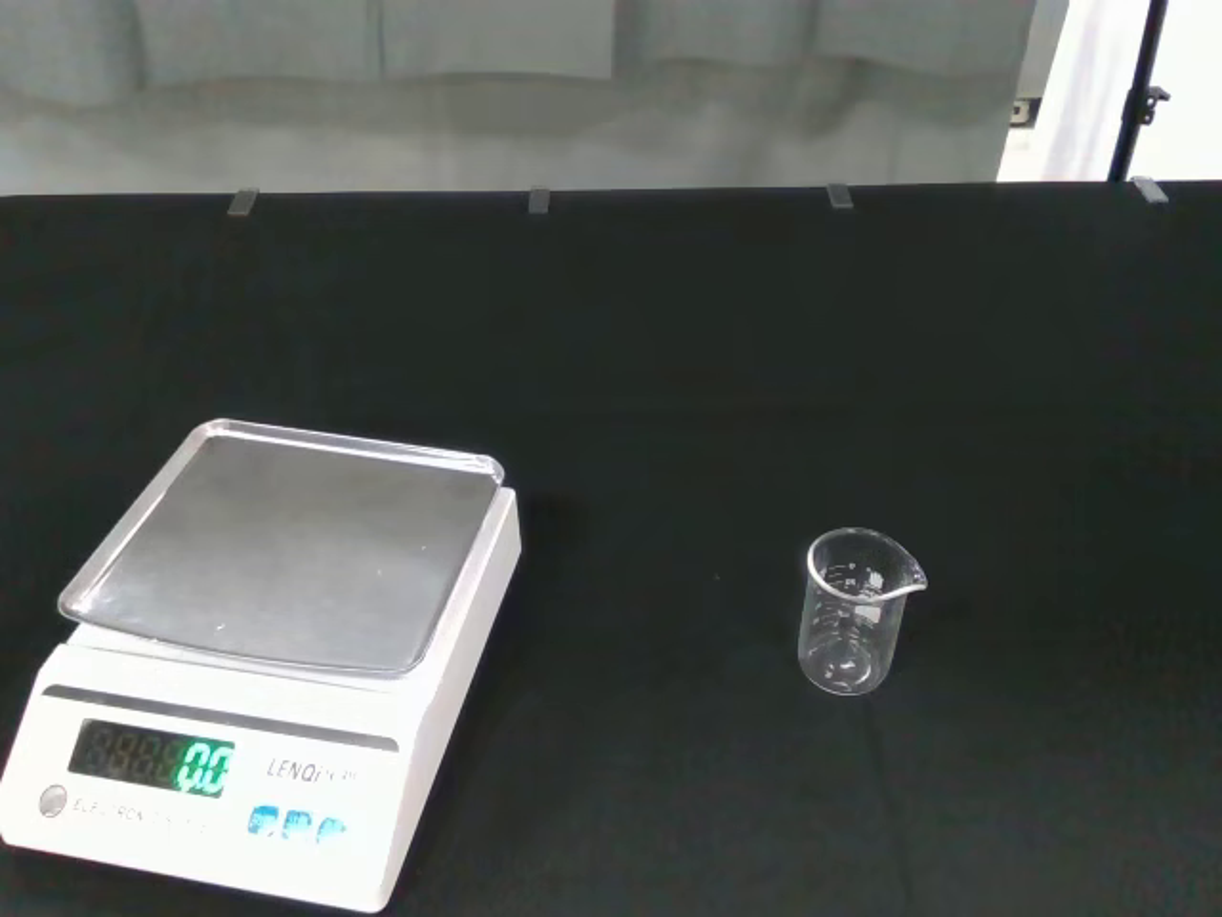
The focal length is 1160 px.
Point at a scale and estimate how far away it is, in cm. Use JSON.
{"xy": [270, 660], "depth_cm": 55.2}
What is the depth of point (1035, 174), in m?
1.375
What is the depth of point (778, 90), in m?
1.154
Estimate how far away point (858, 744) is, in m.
0.600
